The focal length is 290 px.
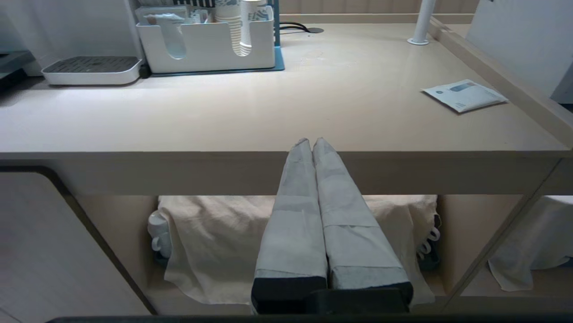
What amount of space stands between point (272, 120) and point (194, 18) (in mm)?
307

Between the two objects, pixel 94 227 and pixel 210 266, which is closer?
pixel 94 227

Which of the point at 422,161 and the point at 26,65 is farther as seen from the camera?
the point at 26,65

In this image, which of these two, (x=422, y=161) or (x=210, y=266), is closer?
(x=422, y=161)

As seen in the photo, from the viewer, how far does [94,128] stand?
483 millimetres

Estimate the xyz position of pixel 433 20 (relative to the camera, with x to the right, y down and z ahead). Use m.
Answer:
(0.449, -0.445, 0.889)

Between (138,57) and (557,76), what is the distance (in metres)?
0.81

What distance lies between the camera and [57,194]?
485 mm

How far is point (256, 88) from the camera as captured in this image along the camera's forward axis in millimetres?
593

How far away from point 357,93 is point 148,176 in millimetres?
408

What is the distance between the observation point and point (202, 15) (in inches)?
24.52

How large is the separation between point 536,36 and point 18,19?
989 millimetres

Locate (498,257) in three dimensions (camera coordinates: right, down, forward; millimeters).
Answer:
(586, 255, 805)

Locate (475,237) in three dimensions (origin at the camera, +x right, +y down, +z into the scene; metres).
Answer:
(0.423, 0.160, 0.652)

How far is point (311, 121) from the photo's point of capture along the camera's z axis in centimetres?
49.5

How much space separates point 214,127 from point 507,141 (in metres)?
0.46

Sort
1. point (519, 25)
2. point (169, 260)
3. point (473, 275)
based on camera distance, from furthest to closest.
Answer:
1. point (169, 260)
2. point (473, 275)
3. point (519, 25)

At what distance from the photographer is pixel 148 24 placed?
592mm

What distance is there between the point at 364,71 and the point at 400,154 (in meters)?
0.30

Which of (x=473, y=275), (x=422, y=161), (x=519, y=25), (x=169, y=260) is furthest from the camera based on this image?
(x=169, y=260)

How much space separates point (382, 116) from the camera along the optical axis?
506 millimetres

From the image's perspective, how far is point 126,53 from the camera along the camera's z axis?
2.159ft

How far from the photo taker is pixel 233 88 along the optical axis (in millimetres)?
594
